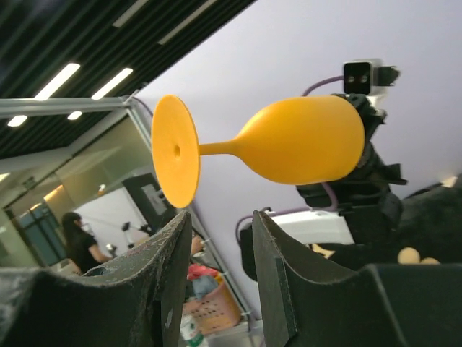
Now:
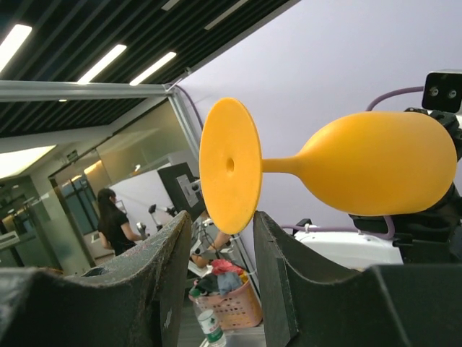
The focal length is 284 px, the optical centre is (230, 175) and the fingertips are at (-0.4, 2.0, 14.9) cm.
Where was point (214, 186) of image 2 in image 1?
[166, 171]
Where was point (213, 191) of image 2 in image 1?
[166, 175]
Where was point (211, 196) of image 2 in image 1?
[165, 180]
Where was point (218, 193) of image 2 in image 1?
[170, 176]
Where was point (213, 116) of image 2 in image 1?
[158, 111]
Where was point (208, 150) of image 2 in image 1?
[158, 140]
